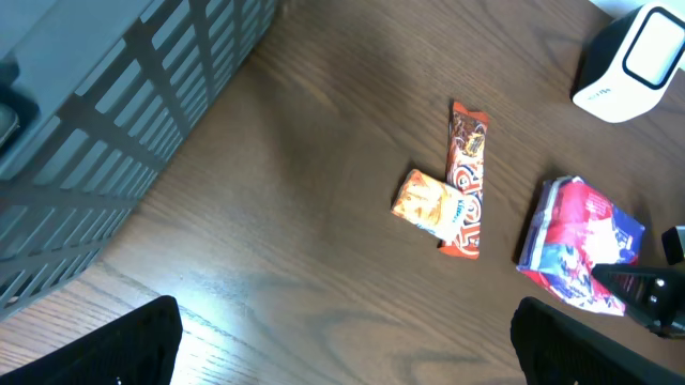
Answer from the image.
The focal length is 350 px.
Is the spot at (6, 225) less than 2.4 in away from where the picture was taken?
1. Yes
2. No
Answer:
2
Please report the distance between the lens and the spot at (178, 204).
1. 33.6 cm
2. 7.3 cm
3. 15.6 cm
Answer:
1
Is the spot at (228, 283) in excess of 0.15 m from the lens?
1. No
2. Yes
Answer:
2
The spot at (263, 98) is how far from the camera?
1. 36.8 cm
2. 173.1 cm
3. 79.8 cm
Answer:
1
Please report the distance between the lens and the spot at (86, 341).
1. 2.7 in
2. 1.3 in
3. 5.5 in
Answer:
1
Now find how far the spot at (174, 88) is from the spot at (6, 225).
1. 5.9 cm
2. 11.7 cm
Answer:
2
